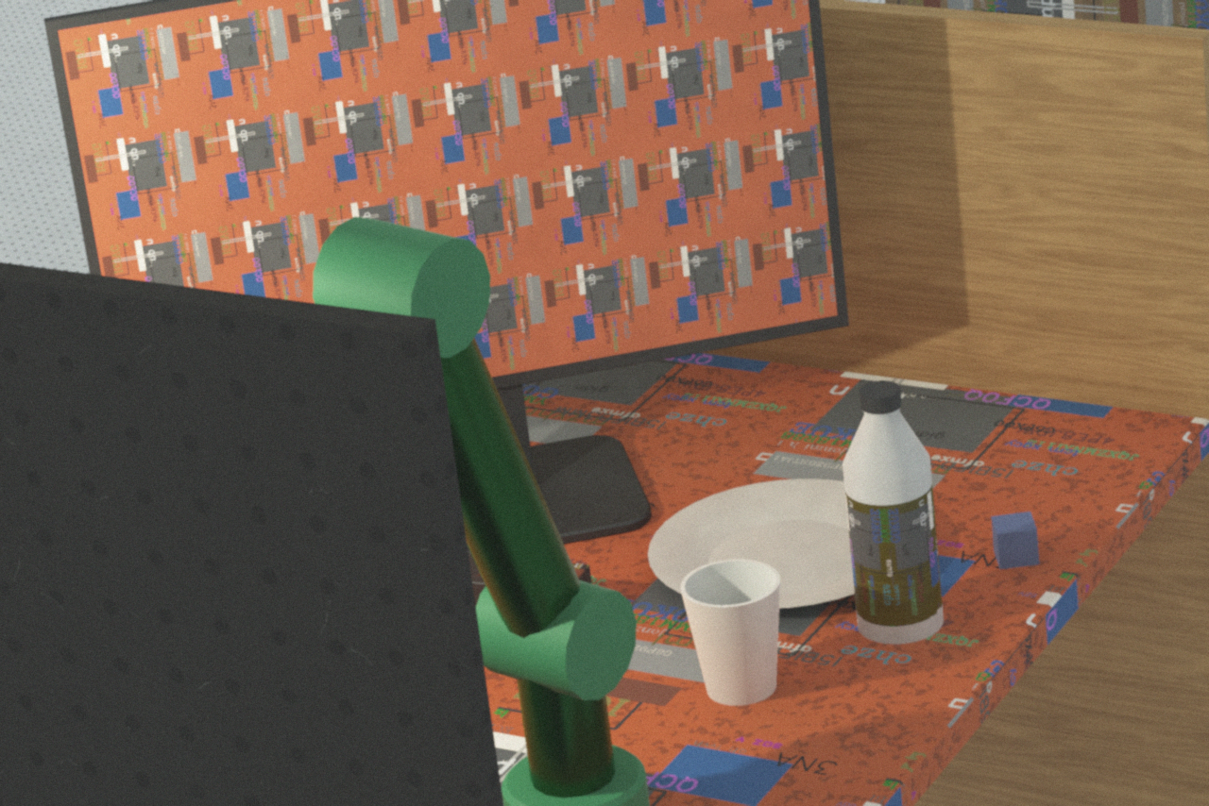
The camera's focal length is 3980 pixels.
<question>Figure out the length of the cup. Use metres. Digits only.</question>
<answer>0.11</answer>
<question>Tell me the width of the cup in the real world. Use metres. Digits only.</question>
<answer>0.06</answer>
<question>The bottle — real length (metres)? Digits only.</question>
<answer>0.20</answer>
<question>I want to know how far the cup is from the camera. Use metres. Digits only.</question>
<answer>2.87</answer>
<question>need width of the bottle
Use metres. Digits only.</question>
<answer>0.06</answer>
